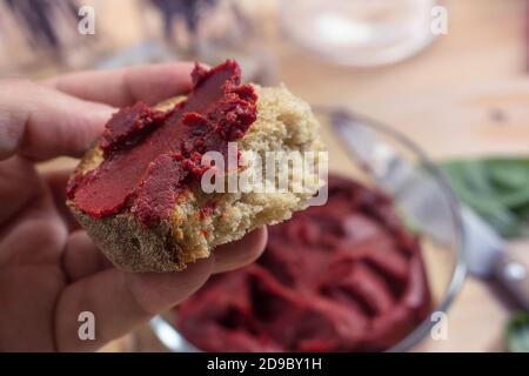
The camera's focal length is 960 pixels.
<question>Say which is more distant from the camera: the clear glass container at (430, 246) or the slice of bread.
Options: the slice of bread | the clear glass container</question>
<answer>the clear glass container</answer>
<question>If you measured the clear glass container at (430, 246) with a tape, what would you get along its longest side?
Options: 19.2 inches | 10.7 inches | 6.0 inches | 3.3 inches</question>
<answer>6.0 inches</answer>
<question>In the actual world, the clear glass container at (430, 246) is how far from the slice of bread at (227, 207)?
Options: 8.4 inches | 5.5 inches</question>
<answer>5.5 inches</answer>
